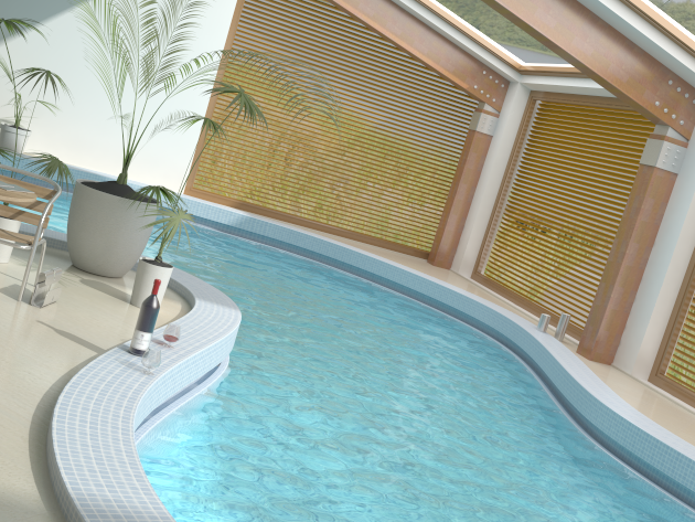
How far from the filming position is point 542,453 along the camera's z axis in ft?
23.9

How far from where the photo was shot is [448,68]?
14760mm

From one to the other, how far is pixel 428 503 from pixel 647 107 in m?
6.18

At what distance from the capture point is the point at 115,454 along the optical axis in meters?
3.97

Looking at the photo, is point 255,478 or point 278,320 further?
point 278,320

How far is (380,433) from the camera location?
21.5 ft

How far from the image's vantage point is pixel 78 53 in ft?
44.8

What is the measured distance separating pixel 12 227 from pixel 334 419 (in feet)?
8.68

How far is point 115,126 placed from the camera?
13987 millimetres

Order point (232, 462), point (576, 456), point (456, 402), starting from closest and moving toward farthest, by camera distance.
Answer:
point (232, 462)
point (576, 456)
point (456, 402)

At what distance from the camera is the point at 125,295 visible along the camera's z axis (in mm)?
7127

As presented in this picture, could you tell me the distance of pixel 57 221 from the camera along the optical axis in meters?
10.8

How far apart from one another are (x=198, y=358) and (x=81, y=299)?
118 cm

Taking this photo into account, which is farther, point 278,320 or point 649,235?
point 649,235

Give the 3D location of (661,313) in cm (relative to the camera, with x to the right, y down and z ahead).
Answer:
(332, 56, 1031)

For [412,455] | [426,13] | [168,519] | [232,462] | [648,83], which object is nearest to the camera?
[168,519]

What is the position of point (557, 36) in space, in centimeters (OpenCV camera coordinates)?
(210, -224, 978)

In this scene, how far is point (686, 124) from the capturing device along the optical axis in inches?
408

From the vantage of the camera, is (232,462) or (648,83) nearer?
(232,462)

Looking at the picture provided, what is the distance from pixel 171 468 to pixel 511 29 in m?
16.9

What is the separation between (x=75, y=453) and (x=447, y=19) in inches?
448

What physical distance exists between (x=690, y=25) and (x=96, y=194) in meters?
14.8

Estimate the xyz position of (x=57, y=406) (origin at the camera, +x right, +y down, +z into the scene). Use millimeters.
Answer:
(-1270, 639, 4298)
